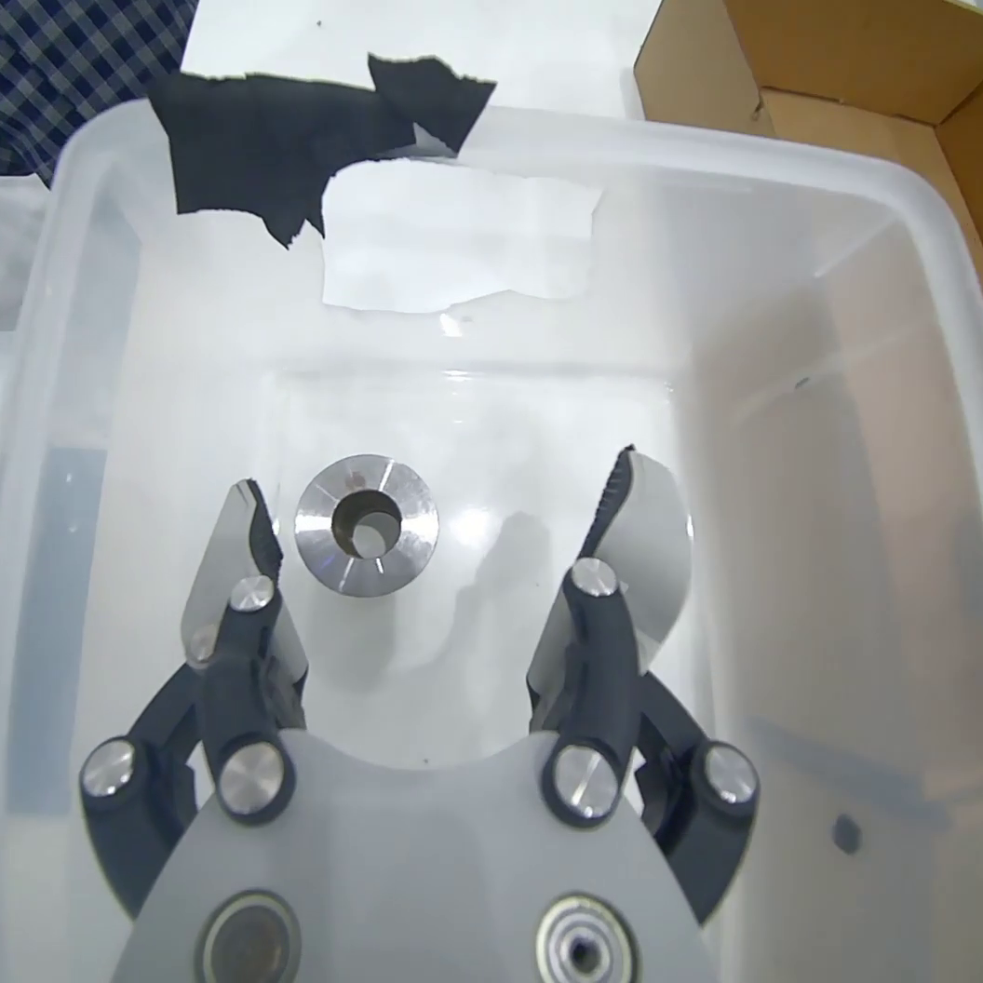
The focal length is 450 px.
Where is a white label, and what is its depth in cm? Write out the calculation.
Position in the image: (454, 243)
Edge pixels: (324, 235), (591, 235)
Size in the image = 591 − 324 = 267 px
Physical size ≈ 6.9 cm
Distance = focal length × physical size / size in the image = 450 × 6.9 / 267 = 11.6 cm
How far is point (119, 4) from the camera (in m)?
0.297
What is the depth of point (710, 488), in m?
0.169
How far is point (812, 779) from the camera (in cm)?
11.8
